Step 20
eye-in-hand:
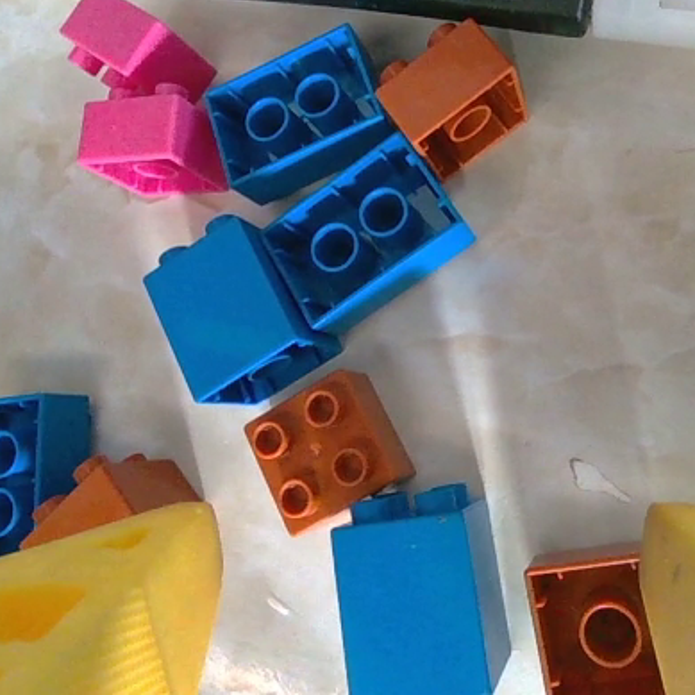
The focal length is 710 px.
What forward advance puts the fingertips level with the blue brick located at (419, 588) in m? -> 0.039 m
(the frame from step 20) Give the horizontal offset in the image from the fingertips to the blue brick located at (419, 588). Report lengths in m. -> left by 0.002 m
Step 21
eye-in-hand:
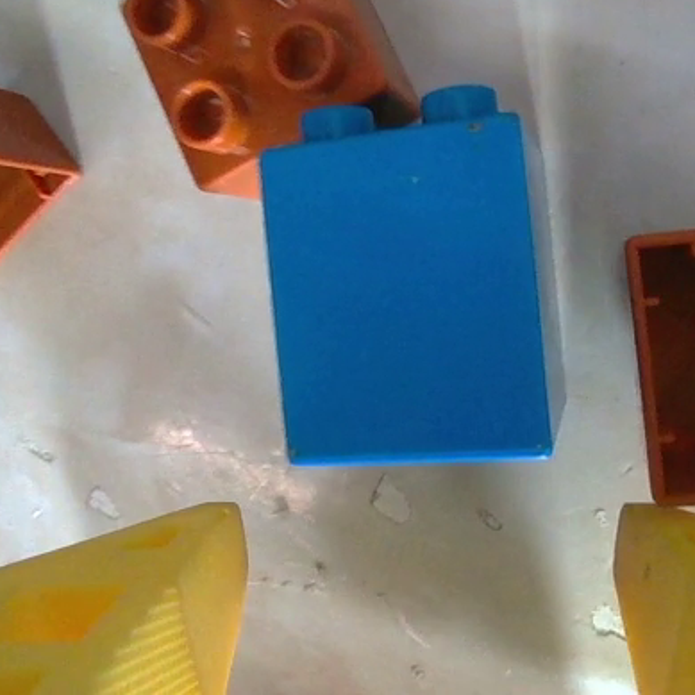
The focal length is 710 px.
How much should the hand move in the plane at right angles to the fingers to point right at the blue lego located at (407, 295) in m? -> left by 0.003 m, up by 0.035 m
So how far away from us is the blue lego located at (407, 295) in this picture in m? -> 0.080 m
